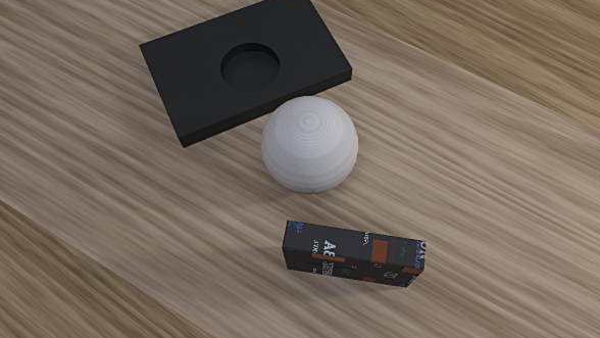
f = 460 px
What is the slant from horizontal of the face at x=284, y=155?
48°
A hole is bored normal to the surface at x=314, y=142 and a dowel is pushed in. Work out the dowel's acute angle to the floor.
66°
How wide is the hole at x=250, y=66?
4 cm
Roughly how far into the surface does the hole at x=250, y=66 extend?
1 cm
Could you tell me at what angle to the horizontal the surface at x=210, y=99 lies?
0°
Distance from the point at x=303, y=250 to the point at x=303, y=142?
6 cm
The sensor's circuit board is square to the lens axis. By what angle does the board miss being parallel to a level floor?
25°
